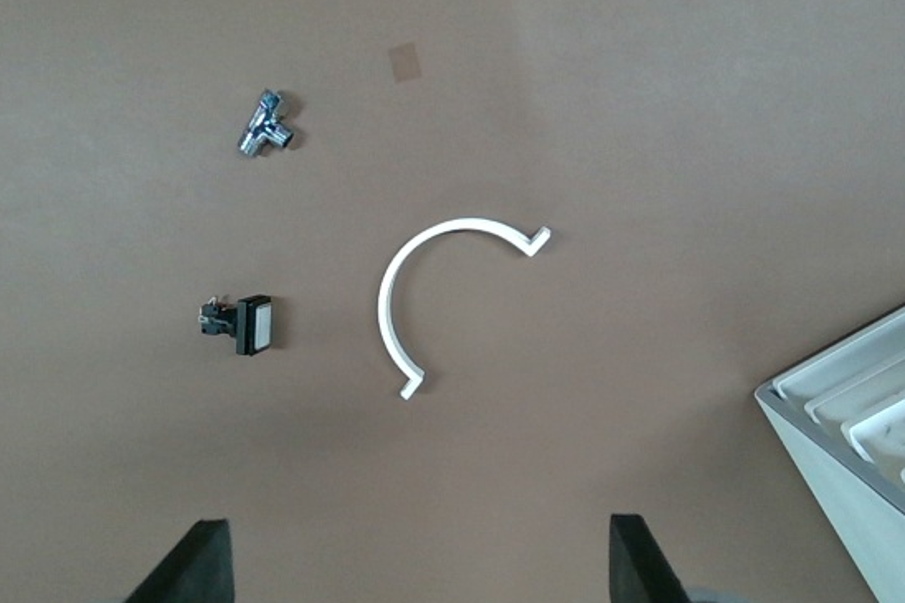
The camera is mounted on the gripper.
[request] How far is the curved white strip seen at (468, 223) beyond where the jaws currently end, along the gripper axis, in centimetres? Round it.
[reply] Still 41 centimetres.
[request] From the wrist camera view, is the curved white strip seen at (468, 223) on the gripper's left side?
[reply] no
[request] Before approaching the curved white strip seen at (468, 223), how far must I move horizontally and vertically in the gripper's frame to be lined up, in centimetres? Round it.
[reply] Move the gripper 1 centimetre right and 8 centimetres up.
